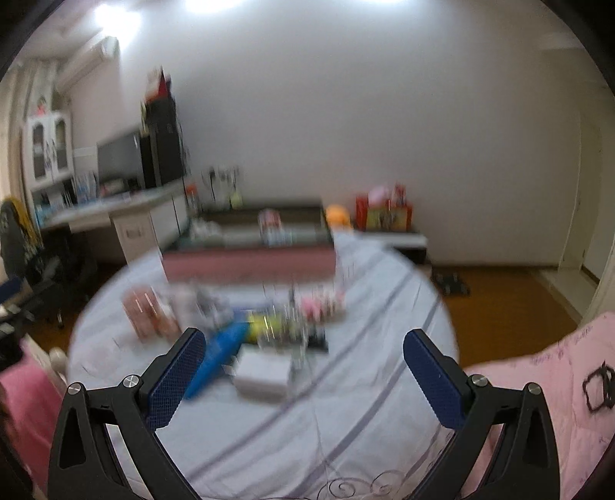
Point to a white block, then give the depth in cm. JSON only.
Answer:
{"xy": [263, 371], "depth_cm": 18.8}

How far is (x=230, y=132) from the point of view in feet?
4.19

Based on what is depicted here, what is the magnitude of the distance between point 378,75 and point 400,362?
1566 mm

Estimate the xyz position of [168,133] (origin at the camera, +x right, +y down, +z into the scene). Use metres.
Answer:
(-0.798, -0.779, 1.096)

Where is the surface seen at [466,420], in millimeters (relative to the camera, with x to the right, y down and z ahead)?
(47, 45, 44)

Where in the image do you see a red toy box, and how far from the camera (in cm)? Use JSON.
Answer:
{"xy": [384, 215], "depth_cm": 128.9}

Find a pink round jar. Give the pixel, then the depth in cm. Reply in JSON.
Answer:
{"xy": [140, 312], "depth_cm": 21.1}

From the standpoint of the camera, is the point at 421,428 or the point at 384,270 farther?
the point at 384,270

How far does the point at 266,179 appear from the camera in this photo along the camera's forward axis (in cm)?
142.2

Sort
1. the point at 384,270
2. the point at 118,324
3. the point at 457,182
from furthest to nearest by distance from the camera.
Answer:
1. the point at 457,182
2. the point at 384,270
3. the point at 118,324

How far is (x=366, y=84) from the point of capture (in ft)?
3.62

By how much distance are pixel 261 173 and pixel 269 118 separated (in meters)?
0.36

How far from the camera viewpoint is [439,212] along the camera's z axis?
1.47 metres

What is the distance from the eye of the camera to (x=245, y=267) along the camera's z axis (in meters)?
0.34

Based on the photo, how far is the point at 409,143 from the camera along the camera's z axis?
4.155 feet

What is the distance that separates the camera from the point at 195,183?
1425 mm

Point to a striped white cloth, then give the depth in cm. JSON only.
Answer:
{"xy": [346, 404], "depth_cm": 17.2}

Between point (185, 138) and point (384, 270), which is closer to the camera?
point (384, 270)

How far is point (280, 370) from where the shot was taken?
0.624 feet

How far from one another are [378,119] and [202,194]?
1.24m

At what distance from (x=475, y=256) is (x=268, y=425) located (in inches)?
82.32
